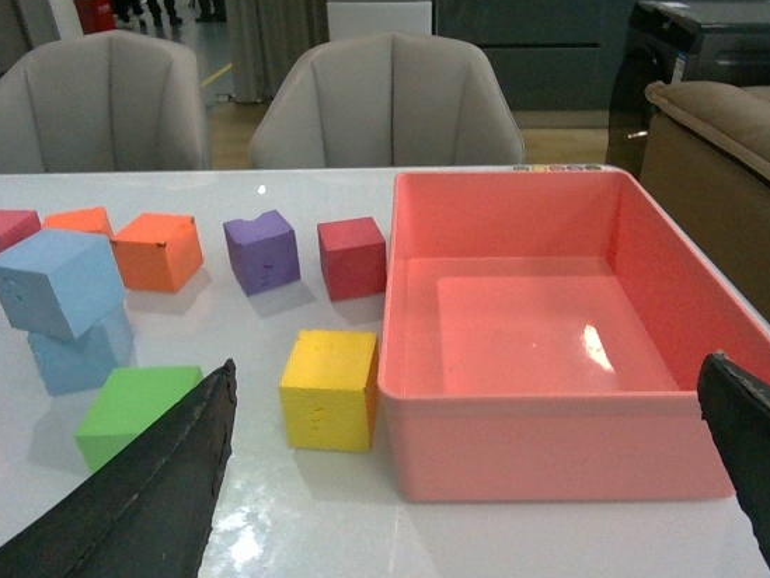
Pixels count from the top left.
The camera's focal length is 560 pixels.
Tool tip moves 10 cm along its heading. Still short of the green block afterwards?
Yes
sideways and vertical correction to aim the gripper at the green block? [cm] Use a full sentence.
The gripper is lined up with the green block once it moves 18.5 cm left and 20.1 cm down.
